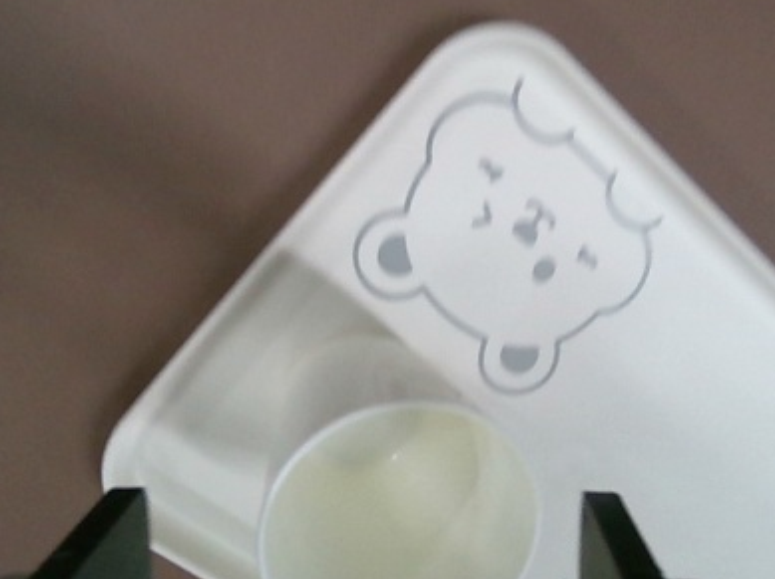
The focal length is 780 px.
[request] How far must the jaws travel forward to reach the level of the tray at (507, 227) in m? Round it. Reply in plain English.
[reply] About 0.12 m, forward only.
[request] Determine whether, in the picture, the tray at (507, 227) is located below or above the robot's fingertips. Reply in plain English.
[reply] The tray at (507, 227) appears above the robot's fingertips in the picture.
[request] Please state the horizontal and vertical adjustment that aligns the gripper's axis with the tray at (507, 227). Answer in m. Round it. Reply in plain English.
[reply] It's 0.04 m to the right and 0.06 m up in the gripper's frame.
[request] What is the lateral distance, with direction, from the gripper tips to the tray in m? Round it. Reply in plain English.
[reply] It's 0.04 m to the right.
